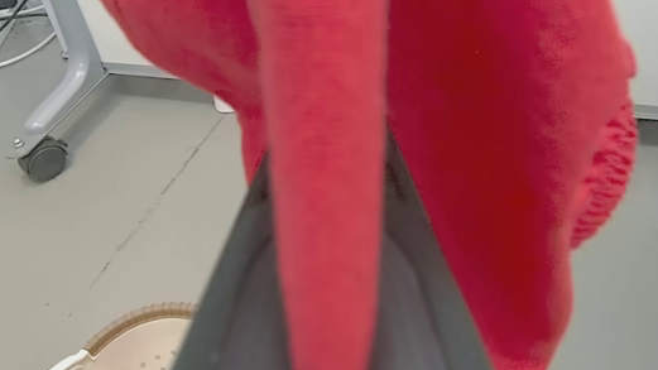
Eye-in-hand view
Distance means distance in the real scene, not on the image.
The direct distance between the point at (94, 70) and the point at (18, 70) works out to 278 mm.
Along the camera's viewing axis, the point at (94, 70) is 942 mm out.
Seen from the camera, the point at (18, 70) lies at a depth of 1121 mm.
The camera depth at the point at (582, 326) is 636 mm.
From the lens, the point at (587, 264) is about 682 mm away.
